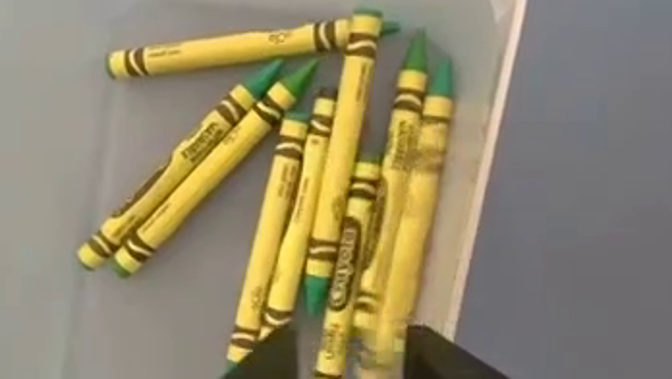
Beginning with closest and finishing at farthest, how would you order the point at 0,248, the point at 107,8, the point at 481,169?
the point at 481,169 < the point at 0,248 < the point at 107,8

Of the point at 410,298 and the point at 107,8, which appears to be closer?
the point at 410,298

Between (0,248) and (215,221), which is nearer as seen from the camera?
(0,248)

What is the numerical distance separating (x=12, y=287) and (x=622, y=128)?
7.06 inches

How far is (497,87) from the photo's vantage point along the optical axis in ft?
0.436

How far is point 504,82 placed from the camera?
0.130 m

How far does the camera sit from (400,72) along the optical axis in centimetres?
19.1

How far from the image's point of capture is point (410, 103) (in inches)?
7.46

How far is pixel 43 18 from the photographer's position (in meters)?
0.169

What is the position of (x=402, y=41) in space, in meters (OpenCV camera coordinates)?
(0.020, -0.044, 0.195)

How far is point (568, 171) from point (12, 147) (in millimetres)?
155

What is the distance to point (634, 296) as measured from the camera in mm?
186

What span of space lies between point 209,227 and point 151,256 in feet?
0.073

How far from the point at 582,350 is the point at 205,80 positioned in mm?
142

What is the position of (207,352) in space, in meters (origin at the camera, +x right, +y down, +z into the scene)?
(-0.042, 0.054, 0.202)

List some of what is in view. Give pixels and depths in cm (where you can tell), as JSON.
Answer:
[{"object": "clear tray", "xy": [29, 116]}, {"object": "yellow crayon", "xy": [340, 321], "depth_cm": 18.8}]

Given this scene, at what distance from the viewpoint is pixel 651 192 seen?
0.609 ft

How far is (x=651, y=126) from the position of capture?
18.6cm
